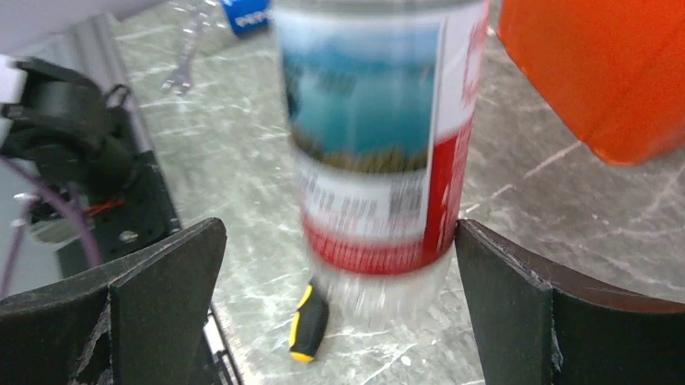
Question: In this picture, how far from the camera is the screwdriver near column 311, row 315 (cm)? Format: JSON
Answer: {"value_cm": 34.1}

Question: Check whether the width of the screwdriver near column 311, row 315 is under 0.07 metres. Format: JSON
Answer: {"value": true}

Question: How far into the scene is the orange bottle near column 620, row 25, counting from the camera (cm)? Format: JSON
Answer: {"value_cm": 30.9}

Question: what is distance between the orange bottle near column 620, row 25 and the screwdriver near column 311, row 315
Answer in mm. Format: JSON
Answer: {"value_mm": 342}

